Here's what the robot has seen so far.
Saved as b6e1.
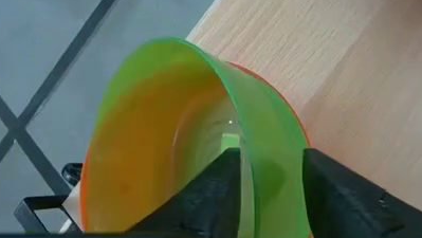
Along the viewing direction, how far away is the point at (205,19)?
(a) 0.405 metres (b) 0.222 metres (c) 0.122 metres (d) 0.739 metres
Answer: (b)
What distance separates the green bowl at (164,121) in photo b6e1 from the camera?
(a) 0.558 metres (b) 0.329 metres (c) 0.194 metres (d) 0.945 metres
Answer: (c)
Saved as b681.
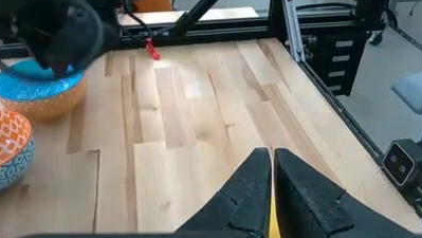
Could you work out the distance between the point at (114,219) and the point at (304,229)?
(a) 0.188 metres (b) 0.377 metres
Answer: (b)
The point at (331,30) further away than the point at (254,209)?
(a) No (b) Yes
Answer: (b)
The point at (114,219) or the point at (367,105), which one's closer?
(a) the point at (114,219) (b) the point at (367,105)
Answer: (a)
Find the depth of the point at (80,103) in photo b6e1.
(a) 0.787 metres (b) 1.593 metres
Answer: (b)
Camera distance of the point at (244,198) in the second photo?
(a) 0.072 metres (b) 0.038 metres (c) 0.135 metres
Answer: (a)
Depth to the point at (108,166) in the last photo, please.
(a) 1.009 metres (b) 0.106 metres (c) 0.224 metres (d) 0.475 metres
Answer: (d)
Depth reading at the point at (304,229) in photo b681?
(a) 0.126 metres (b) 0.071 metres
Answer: (b)
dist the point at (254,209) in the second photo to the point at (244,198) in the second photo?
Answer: 0.006 metres
